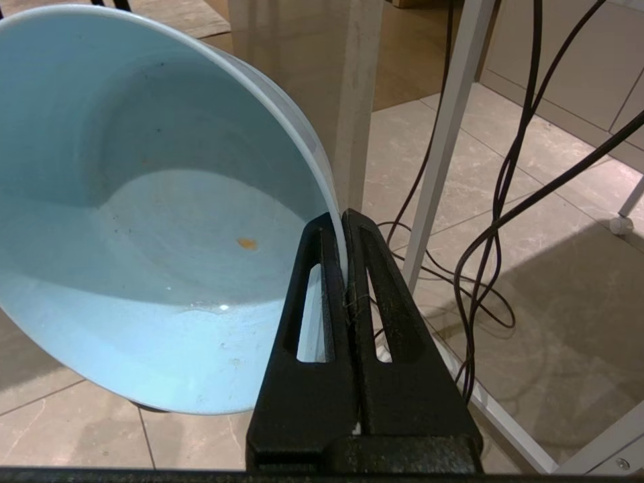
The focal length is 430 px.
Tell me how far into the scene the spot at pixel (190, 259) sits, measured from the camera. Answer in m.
It's 0.179 meters away.
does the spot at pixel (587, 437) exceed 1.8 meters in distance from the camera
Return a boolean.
False
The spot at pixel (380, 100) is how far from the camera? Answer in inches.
64.2 inches from the camera.
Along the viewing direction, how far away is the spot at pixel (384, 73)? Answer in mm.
Maybe 1805 millimeters.
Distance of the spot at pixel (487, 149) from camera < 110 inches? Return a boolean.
True
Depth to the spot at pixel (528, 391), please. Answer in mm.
About 842 millimeters.
